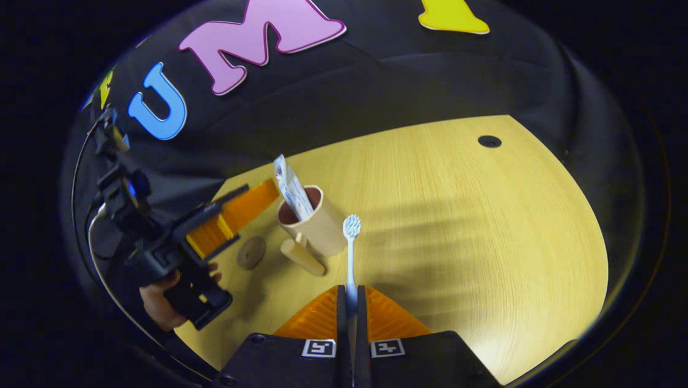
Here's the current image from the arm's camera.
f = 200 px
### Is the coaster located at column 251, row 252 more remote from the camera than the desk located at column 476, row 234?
yes

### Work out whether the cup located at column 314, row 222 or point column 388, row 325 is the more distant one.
The cup located at column 314, row 222 is further away.

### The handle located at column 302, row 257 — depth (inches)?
Looks like 9.0 inches.

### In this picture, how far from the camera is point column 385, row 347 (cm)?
5.7 centimetres from the camera.

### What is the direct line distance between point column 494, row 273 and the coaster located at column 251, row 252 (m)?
About 0.462 metres apart.

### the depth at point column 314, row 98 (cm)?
Approximately 41.5 centimetres.

